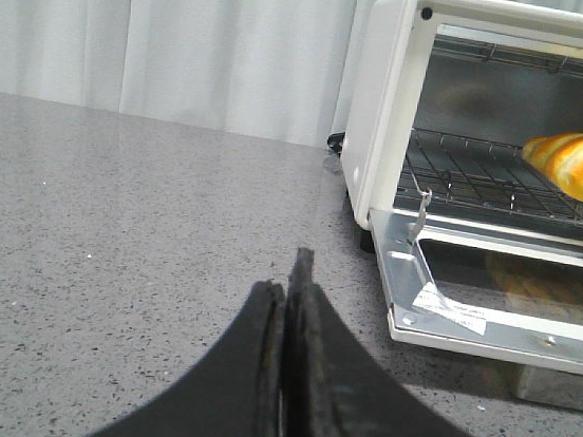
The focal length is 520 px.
**Question:** Looking at this photo, would you say the point at [17, 272] is nearer to the camera than the point at [214, 115]? (Y/N)
**Answer:** Y

**Question:** please estimate depth for the point at [489, 363]
(Unit: inches) No need to be exact.
**Answer:** 12

**Question:** Please report the distance between the lens and the point at [126, 343]. (Unit: inches) No need to be exact.
**Answer:** 11

**Question:** From this vantage point, how far off is the point at [399, 45], in inches? No need to be exact.
**Answer:** 14

**Question:** Quick one: the point at [339, 51] or the point at [516, 216], which is farther out from the camera?
**Answer:** point at [339, 51]

